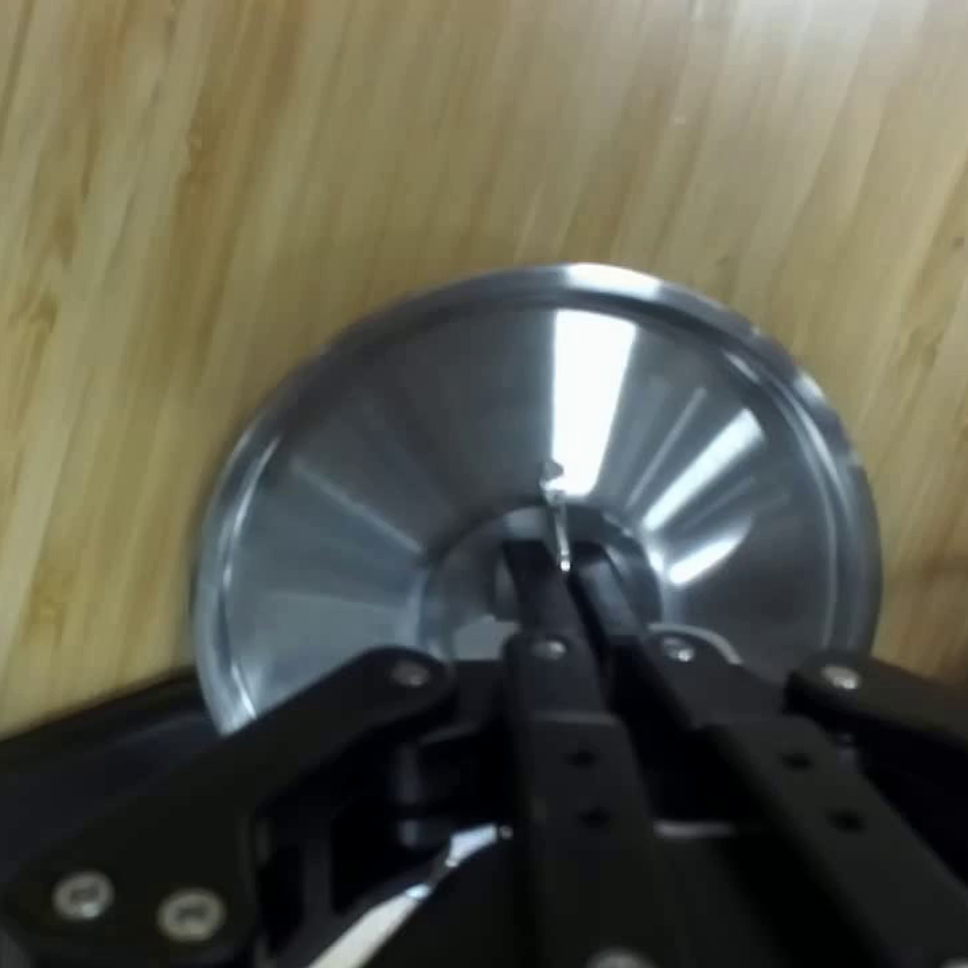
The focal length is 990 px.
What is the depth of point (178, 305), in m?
0.174
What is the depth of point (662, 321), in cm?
16.2
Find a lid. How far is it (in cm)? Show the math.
Location: (561, 385)
Opposite edges: (207, 514), (852, 455)
Size in pixels = sqrt((852 - 207)^2 + (514 - 455)^2) = 648 px
Physical size ≈ 11.0 cm
Depth = focal length * physical size / size in pixels = 990 * 11.0 / 648 = 16.8 cm
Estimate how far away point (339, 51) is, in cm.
16.6
